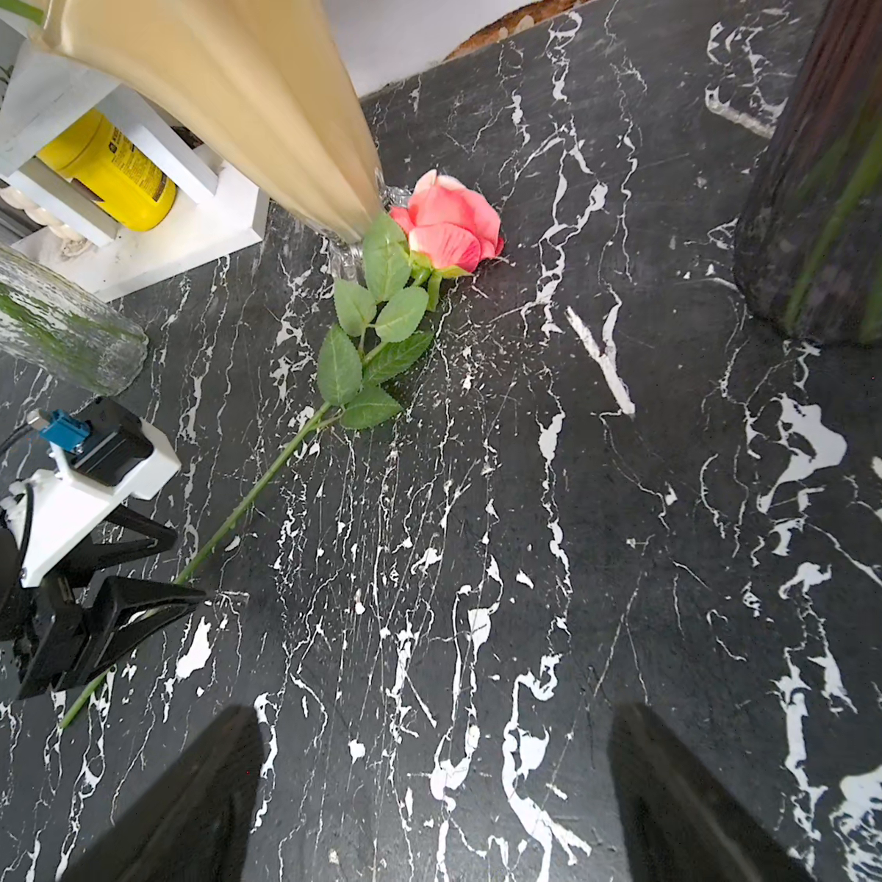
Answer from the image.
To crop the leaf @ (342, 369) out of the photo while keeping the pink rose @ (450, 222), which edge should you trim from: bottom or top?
bottom
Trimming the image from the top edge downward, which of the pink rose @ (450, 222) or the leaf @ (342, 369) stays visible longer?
the leaf
